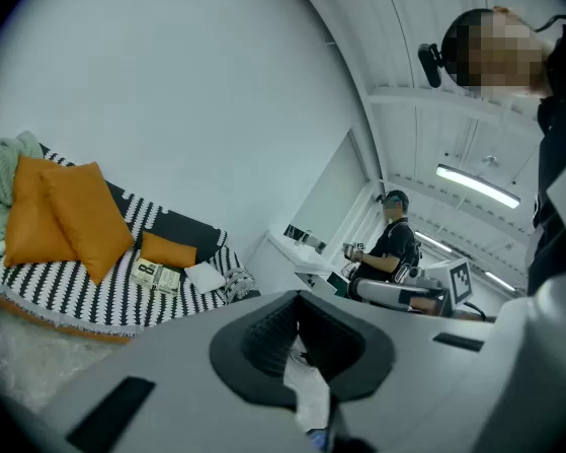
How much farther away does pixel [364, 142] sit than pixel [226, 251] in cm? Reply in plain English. With pixel [226, 251] set to zero depth, pixel [364, 142] sits at 72 cm.
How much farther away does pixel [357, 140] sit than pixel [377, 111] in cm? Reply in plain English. With pixel [377, 111] set to zero depth, pixel [357, 140] sits at 41 cm.
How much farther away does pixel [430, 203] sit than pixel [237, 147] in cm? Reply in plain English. With pixel [237, 147] set to zero depth, pixel [430, 203] sits at 118 cm.
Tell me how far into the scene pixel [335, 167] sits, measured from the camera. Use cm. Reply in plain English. From where the picture was taken, pixel [335, 167] is about 203 cm away.
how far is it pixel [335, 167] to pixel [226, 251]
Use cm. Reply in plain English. Pixel [335, 167] and pixel [226, 251] are 181 cm apart.
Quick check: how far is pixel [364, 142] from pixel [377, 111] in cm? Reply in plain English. distance from pixel [364, 142] to pixel [377, 111] is roughly 49 cm
